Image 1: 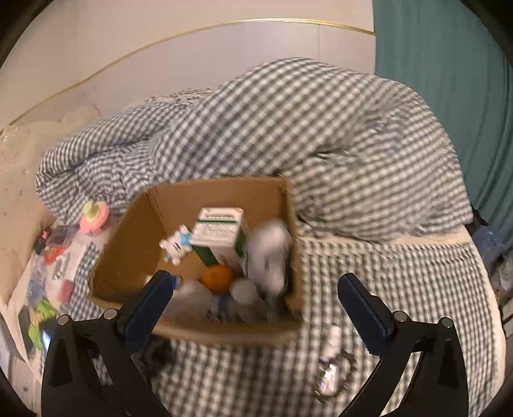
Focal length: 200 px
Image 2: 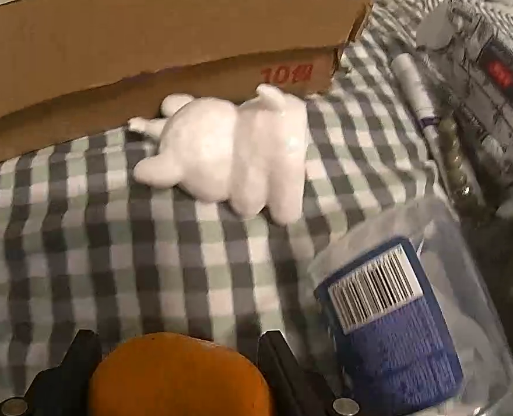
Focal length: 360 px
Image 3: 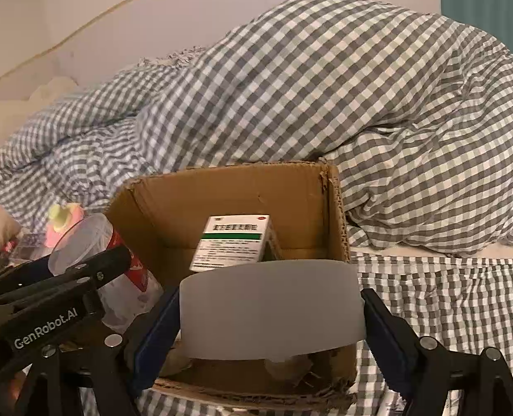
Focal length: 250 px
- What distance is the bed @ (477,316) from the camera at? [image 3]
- Approx. 21.5 centimeters
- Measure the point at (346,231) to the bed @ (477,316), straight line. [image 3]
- Approx. 25.5 centimeters
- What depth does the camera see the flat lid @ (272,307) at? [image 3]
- Approx. 7.9 centimeters
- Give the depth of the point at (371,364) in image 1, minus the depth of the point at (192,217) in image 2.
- 5.4 centimeters
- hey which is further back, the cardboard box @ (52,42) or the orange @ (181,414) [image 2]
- The cardboard box
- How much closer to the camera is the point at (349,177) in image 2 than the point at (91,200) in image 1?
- 24.7 centimeters
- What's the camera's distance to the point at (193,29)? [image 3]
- Approx. 92.9 centimeters
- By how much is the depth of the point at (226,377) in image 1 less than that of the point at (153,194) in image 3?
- 9.9 centimeters
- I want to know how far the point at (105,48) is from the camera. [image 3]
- Approx. 102.6 centimeters
